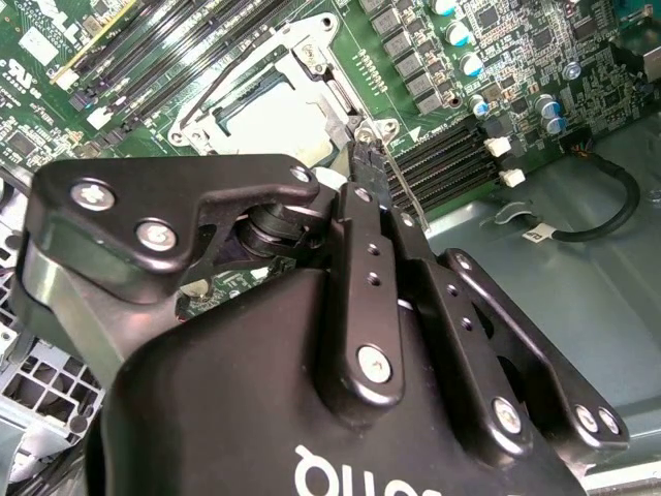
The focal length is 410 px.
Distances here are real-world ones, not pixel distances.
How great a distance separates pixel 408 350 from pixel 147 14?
0.177 metres

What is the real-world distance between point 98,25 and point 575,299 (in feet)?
0.762

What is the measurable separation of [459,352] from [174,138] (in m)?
0.184

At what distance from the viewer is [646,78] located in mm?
165

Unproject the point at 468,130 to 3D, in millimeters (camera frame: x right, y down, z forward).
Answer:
(69, -57, 200)

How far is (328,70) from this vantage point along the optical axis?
0.611 ft

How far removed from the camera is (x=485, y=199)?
0.740ft

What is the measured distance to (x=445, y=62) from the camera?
0.184 metres

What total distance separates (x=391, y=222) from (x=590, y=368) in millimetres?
83

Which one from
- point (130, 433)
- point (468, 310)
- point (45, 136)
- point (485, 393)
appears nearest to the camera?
point (130, 433)

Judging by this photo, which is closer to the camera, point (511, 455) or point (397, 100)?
point (511, 455)

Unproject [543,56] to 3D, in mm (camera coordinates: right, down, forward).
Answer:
(97, -85, 181)

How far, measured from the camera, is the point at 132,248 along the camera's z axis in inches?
2.69

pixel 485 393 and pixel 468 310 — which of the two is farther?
pixel 468 310

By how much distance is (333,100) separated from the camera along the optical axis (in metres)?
0.191

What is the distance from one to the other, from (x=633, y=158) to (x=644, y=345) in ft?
0.314

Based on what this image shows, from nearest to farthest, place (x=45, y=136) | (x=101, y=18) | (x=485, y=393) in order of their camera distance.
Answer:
(x=485, y=393) < (x=101, y=18) < (x=45, y=136)

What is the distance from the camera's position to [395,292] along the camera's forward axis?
8.9 centimetres

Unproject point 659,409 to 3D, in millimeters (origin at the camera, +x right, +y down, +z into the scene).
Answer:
(93, 46, 114)

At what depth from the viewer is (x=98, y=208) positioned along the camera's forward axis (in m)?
0.071

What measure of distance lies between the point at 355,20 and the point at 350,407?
6.53 inches

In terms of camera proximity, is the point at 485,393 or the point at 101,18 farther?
the point at 101,18

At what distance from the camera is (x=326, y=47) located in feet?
0.589
